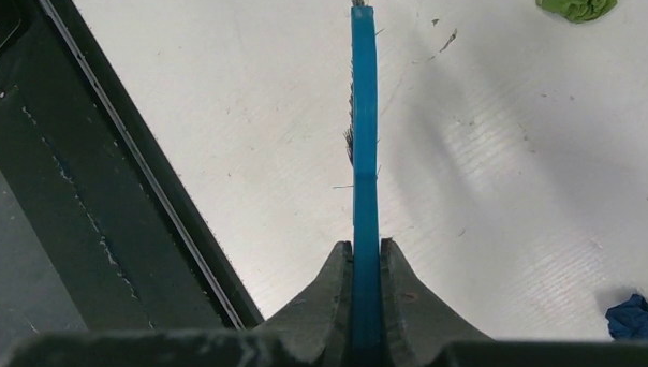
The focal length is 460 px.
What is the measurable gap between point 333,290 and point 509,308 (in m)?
0.235

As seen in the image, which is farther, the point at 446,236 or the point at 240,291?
the point at 240,291

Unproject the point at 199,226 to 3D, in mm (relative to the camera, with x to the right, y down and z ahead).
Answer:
(-103, 36, 392)

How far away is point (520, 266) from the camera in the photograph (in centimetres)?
28.7

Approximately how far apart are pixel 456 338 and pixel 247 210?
0.303 metres

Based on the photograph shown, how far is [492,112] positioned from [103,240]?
0.345m

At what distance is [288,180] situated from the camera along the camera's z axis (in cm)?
34.9

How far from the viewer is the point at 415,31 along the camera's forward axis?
306 mm

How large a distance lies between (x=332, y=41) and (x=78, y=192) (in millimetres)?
270

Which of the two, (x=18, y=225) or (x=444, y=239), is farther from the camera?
(x=18, y=225)

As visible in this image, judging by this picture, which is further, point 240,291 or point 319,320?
point 240,291

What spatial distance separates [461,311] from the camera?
0.995 feet

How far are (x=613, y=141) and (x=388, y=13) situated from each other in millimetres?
166

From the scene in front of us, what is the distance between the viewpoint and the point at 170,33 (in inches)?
15.07

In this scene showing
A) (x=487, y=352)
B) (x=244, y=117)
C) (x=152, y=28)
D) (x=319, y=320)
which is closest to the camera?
(x=487, y=352)

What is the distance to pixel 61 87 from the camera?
435 mm

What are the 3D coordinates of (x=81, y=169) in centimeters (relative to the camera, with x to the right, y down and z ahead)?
(-21.5, -1.3, 43.1)

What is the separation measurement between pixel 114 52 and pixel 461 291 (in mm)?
340

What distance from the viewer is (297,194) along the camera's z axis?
0.346 m

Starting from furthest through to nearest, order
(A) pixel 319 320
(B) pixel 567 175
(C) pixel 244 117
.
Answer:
(C) pixel 244 117 > (B) pixel 567 175 > (A) pixel 319 320

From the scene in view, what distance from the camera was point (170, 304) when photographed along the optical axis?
1.311 ft

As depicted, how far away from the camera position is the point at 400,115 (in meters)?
0.313

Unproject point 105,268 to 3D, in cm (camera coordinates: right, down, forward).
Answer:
(-19.2, 7.5, 42.4)
